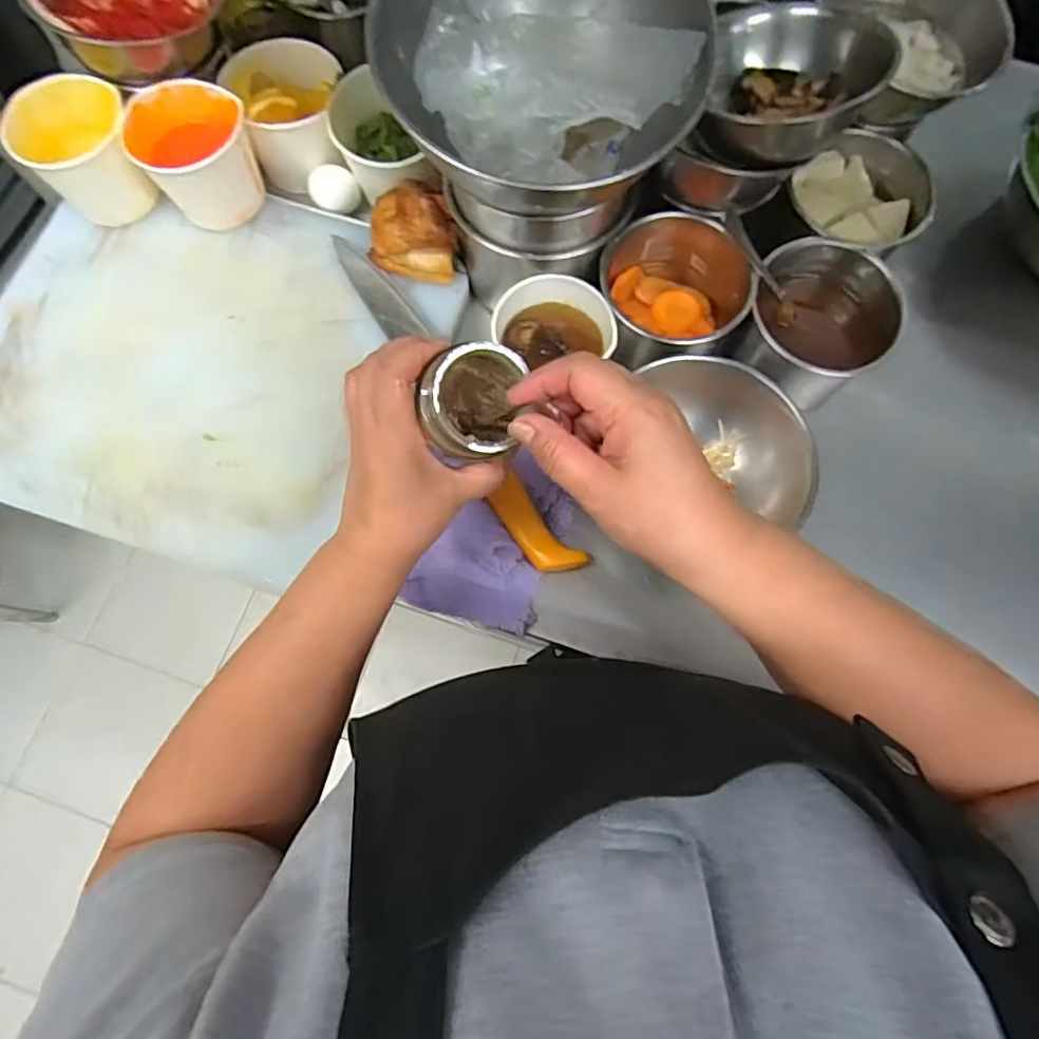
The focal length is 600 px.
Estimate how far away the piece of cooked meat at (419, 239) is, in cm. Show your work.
Edges: (416, 181), (416, 281)
Actual span ≈ 8.7 cm
Apparent span = 281 − 181 = 100 px
Distance from the camera = focal length × actual span ÷ apparent span = 600 × 8.7 ÷ 100 = 52.2 cm
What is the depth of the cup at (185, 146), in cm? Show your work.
Edges: (199, 80), (199, 228)
Actual span ≈ 13.0 cm
Apparent span = 228 − 80 = 148 px
Distance from the camera = focal length × actual span ÷ apparent span = 600 × 13.0 ÷ 148 = 52.7 cm
